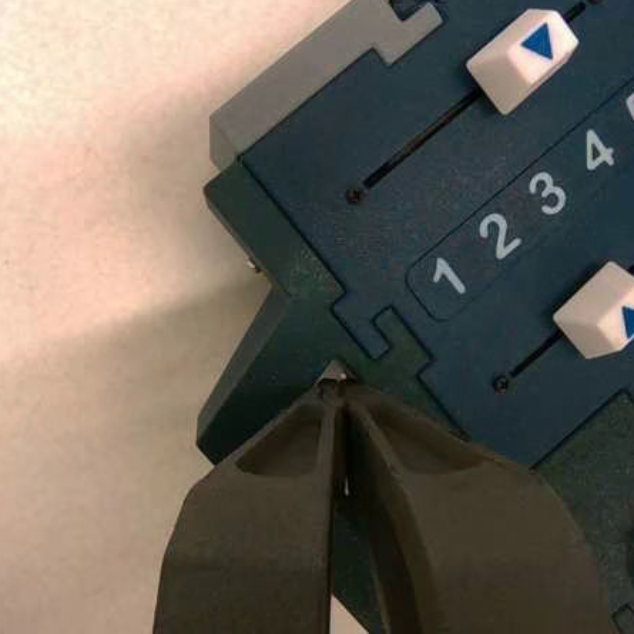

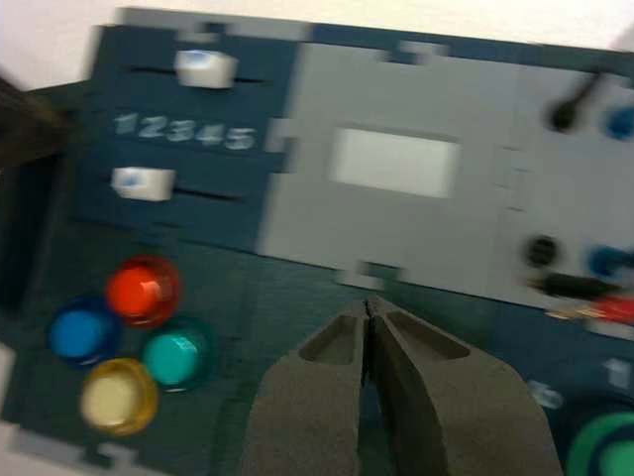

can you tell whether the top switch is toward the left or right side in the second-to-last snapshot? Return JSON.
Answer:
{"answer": "right"}
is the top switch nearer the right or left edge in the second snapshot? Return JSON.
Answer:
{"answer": "left"}
